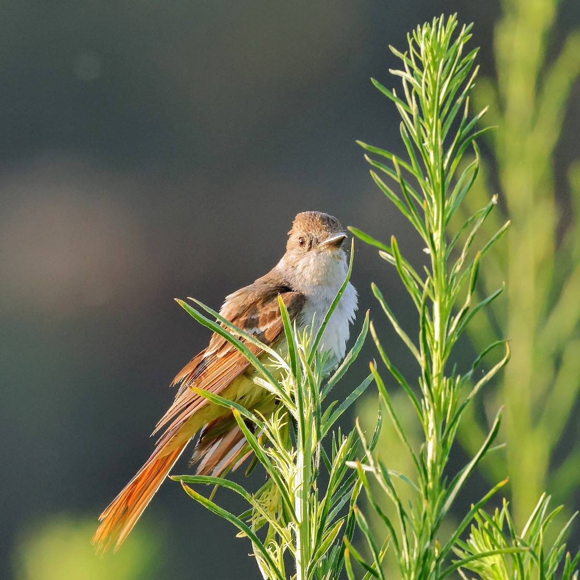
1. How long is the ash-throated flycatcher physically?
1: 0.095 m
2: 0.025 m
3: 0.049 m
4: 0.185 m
4: 0.185 m
